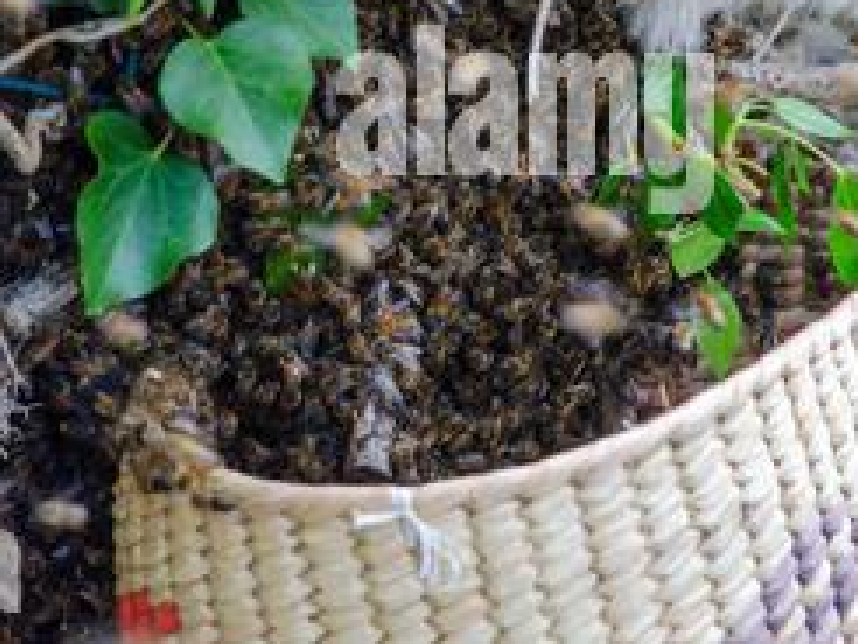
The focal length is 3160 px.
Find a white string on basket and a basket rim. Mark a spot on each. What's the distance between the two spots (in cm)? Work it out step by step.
White string on basket: pixel (418, 540), depth ≈ 126.6 cm
Basket rim: pixel (600, 446), depth ≈ 127.9 cm
Offset across the image ≈ 8.2 cm
Depth offset = 127.9 - 126.6 = 1.3 cm
Straight-line distance = √(offset across the image² + depth offset²) = √(8.2² + 1.3²) = 8.3 cm
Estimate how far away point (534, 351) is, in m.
1.446
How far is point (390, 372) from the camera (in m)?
1.390
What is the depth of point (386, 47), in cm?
140.3
